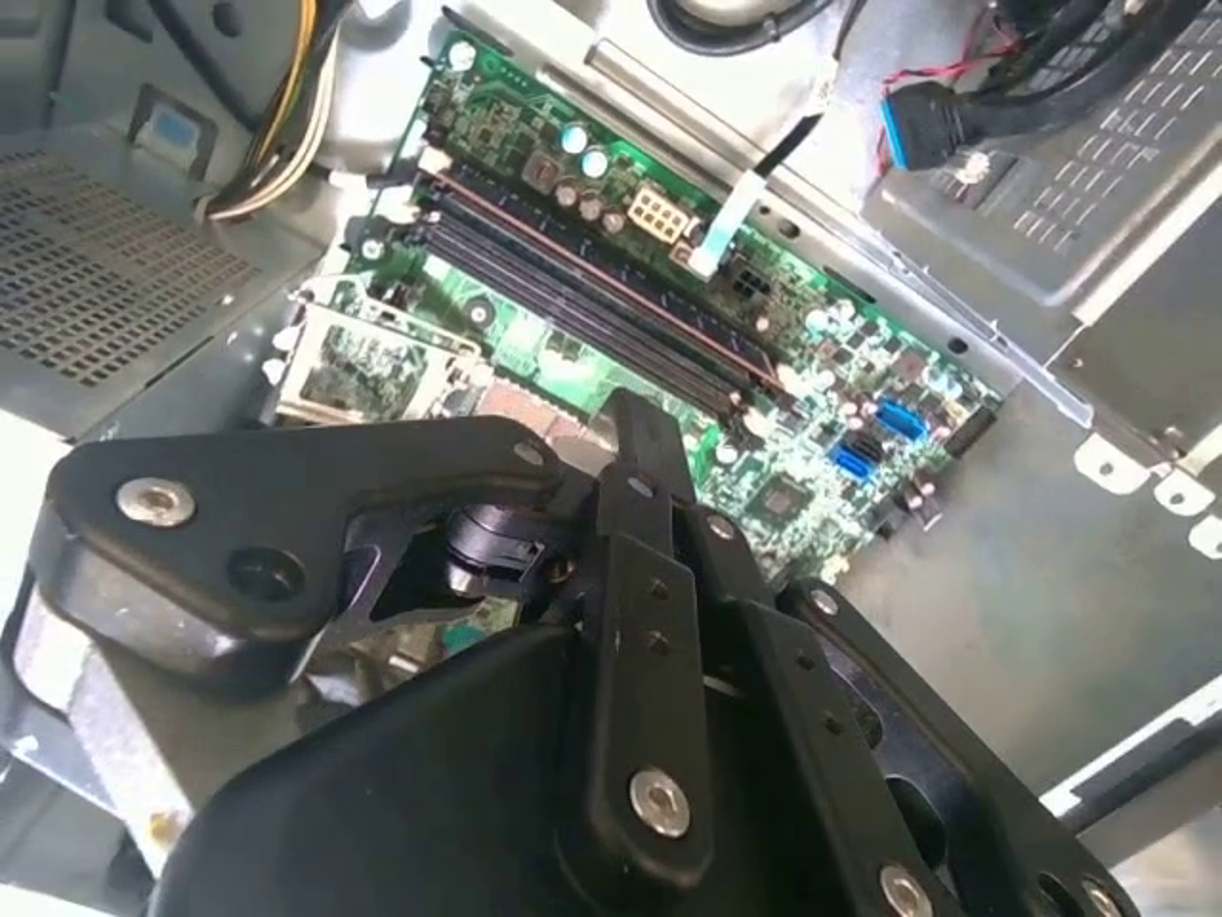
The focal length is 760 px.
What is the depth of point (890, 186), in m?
0.26
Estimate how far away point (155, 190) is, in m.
0.25
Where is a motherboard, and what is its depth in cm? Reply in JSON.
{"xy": [531, 285], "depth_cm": 27.2}
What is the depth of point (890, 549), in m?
0.33
